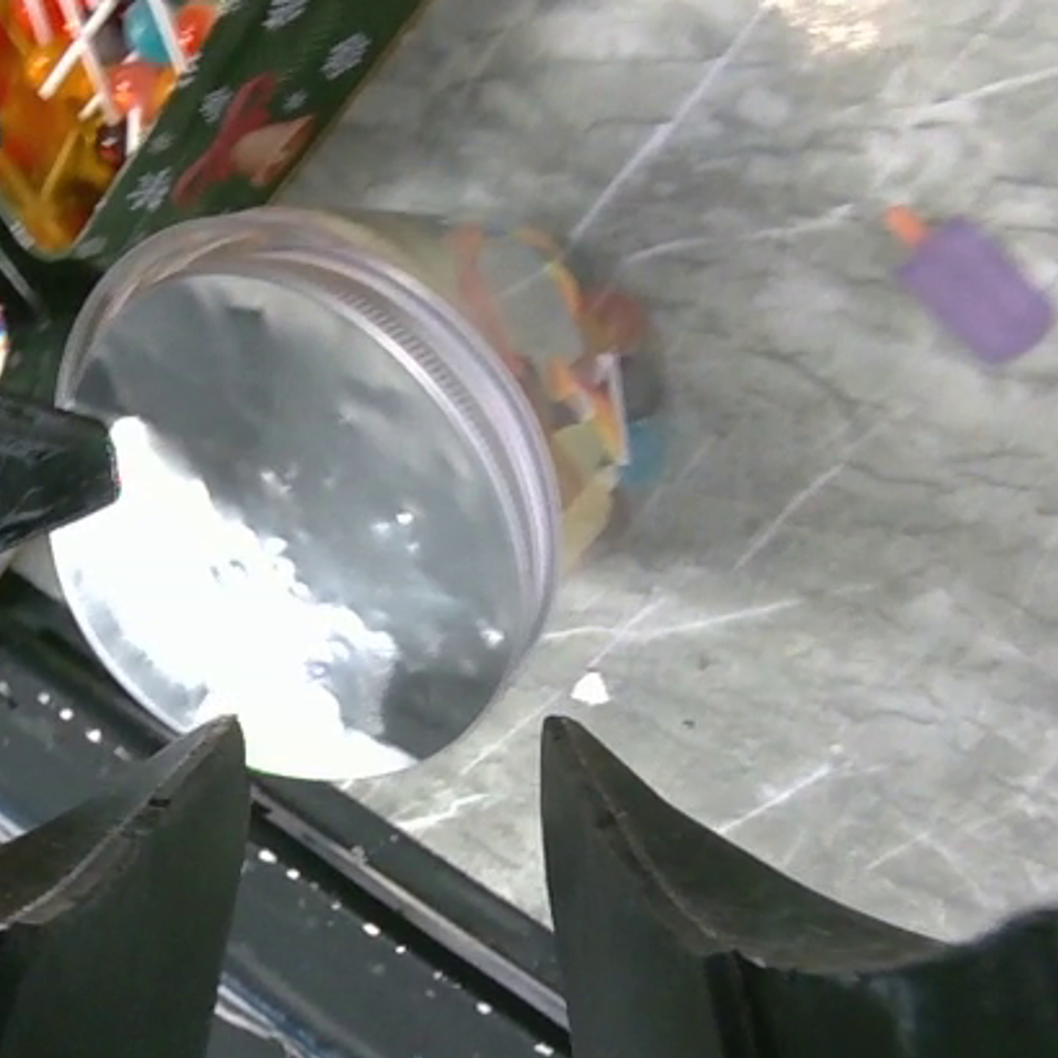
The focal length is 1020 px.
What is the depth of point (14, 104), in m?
0.27
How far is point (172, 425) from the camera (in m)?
0.15
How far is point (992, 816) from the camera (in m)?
0.22
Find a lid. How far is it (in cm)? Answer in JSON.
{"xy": [316, 562], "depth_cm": 15.3}
